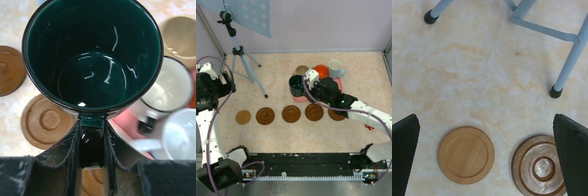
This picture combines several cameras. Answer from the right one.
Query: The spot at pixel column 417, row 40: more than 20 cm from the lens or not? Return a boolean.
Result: true
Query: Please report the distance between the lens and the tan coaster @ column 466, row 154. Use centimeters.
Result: 37.2
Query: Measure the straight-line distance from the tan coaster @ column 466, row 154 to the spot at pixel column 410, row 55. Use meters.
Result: 0.184
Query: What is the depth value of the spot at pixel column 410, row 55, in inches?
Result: 14.7
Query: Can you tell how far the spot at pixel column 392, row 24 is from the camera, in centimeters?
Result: 37.3
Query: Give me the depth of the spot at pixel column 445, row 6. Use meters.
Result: 0.330
